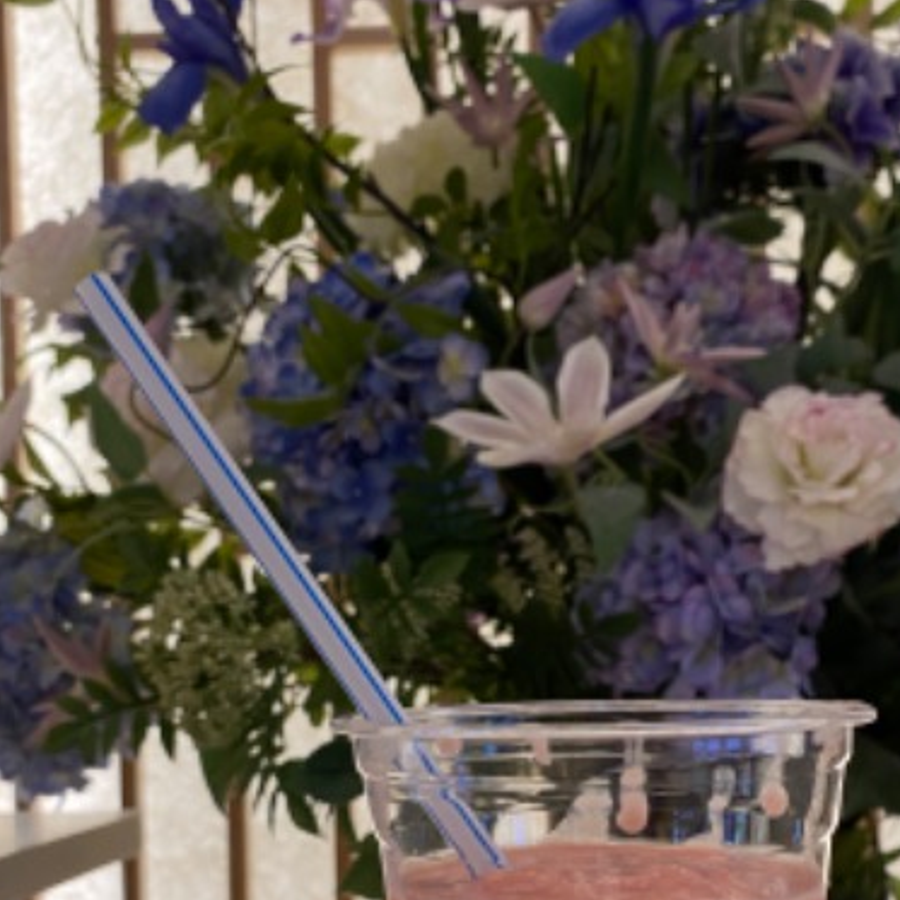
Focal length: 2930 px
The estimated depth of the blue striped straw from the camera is 53 cm.
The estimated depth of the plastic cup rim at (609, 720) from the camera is 55 cm.
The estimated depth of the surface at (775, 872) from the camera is 53 cm.
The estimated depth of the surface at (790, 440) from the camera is 70 cm.
